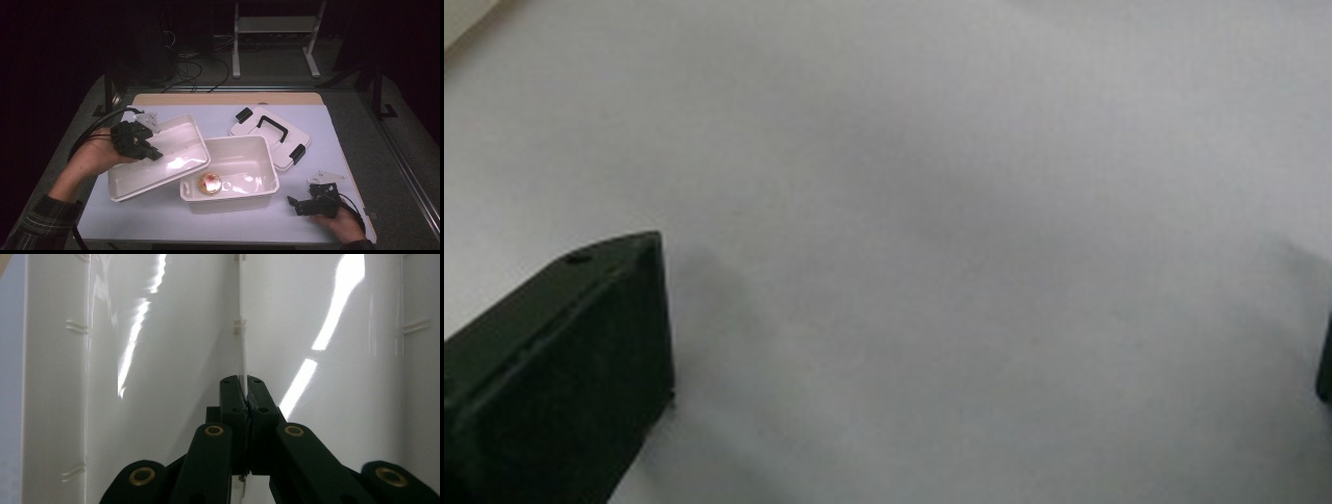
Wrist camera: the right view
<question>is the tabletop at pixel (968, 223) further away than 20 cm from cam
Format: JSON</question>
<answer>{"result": false}</answer>
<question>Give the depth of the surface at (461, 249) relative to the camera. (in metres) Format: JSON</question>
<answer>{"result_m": 0.113}</answer>
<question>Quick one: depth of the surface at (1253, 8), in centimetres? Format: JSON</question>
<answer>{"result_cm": 12.5}</answer>
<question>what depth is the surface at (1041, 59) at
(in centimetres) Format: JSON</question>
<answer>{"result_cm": 12.2}</answer>
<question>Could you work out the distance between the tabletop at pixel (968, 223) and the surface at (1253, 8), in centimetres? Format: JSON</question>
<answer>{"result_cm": 7.1}</answer>
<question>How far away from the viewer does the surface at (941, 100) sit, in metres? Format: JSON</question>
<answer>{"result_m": 0.120}</answer>
